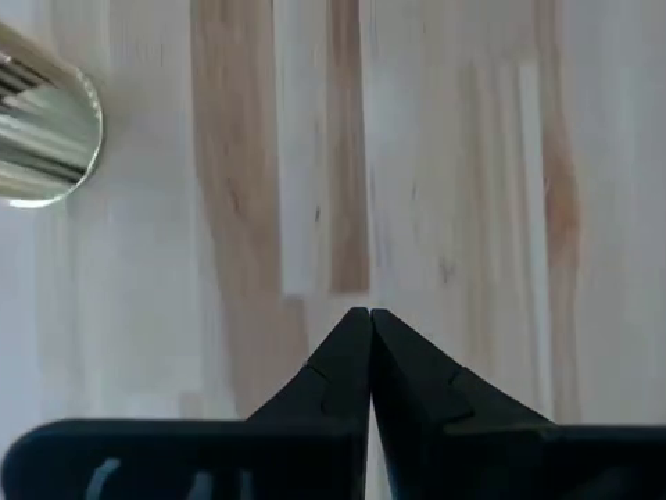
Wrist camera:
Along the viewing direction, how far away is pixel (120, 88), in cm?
23.9 centimetres
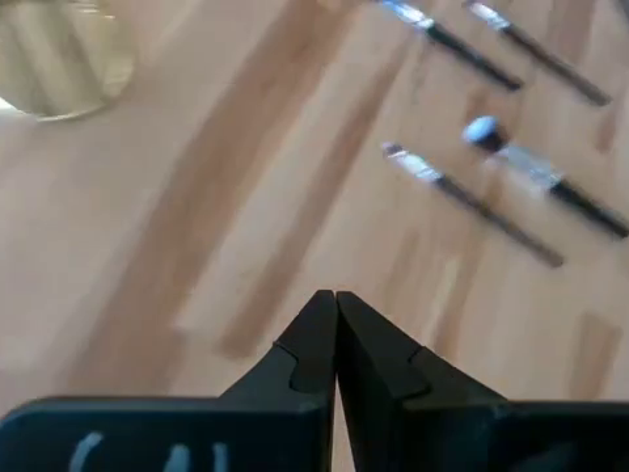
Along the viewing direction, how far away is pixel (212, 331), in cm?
21.4 centimetres
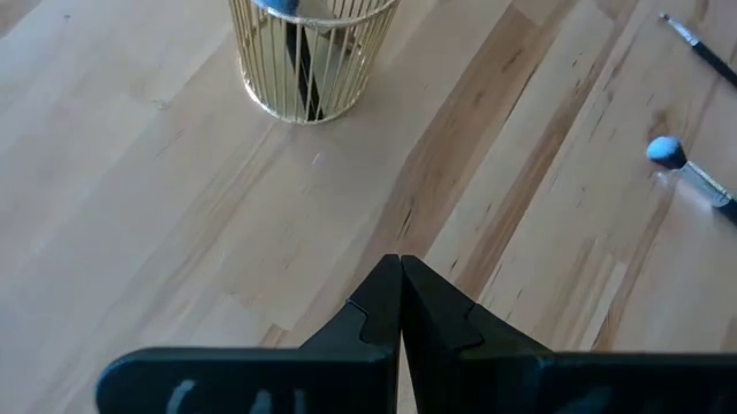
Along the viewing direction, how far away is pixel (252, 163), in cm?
22.3 centimetres
